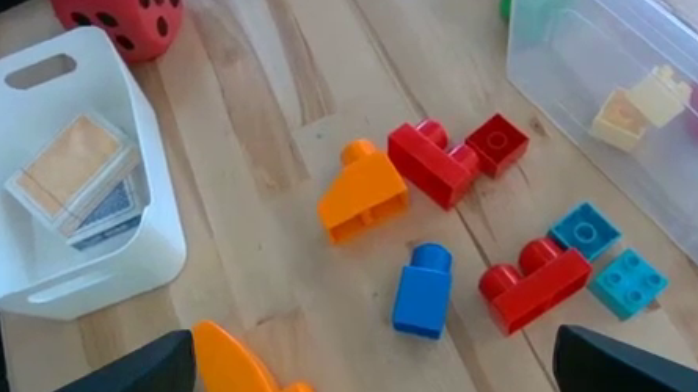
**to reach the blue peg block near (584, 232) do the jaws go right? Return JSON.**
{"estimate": true}

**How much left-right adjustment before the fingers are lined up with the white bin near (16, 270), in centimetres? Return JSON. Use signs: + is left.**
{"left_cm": 25.5}

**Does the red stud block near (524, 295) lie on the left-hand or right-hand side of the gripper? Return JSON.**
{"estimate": "right"}

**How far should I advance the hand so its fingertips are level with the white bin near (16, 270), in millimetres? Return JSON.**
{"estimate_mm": 264}

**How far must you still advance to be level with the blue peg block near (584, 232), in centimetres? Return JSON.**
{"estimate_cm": 22.4}

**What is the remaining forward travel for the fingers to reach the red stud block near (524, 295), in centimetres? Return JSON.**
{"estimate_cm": 19.4}

